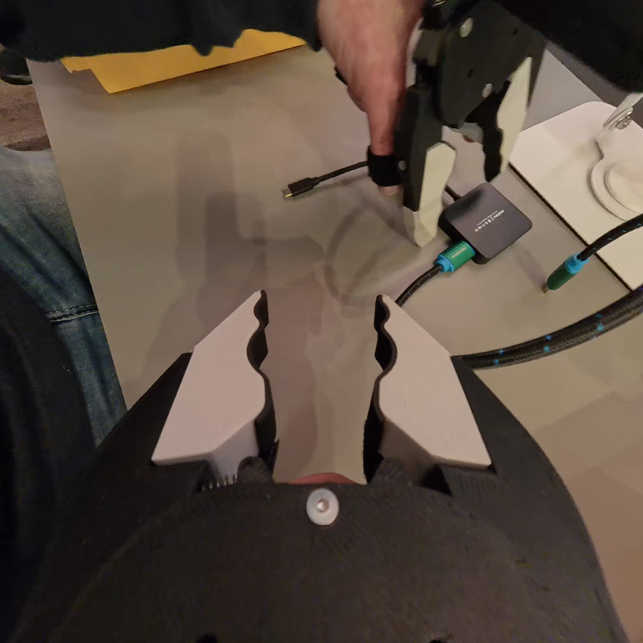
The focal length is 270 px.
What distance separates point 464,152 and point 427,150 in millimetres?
168

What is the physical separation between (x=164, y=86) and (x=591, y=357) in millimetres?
485

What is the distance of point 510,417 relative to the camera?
0.071 meters

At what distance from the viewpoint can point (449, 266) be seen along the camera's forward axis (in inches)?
9.00

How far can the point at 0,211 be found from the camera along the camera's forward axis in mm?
247

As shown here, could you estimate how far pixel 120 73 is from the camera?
0.884 ft

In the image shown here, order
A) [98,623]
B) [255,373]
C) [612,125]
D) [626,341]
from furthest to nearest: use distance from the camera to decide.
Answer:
[612,125]
[626,341]
[255,373]
[98,623]

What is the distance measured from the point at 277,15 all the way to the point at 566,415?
1.044 feet

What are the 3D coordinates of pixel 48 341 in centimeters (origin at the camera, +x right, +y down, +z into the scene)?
(-21.7, 1.6, 21.4)

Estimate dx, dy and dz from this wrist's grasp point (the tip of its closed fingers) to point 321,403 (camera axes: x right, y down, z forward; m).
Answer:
(-0.001, 0.075, 0.046)

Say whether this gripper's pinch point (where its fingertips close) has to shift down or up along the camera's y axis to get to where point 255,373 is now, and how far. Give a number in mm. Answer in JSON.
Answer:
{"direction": "down", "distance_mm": 31}

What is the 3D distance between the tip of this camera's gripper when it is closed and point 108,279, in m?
0.187

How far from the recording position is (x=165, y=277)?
223 mm

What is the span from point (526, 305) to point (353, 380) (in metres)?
0.165

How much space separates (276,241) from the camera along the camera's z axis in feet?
0.783

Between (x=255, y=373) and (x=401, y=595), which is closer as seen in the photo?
(x=401, y=595)

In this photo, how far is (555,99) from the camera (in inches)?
12.37

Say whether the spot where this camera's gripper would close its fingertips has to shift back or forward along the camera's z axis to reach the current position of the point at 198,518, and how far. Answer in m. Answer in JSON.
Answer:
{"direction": "back", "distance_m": 0.105}

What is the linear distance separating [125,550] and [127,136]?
352 mm

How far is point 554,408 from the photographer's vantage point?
0.205 metres

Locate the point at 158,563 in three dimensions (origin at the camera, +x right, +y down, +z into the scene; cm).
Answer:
(-2.6, 3.8, 4.3)

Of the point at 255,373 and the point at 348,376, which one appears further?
the point at 348,376

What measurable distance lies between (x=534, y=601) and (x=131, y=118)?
407 millimetres

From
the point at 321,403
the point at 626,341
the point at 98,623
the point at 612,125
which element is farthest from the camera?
the point at 612,125

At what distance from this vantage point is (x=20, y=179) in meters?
0.264

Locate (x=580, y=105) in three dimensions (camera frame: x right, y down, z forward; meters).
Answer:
(0.294, -0.245, 0.307)
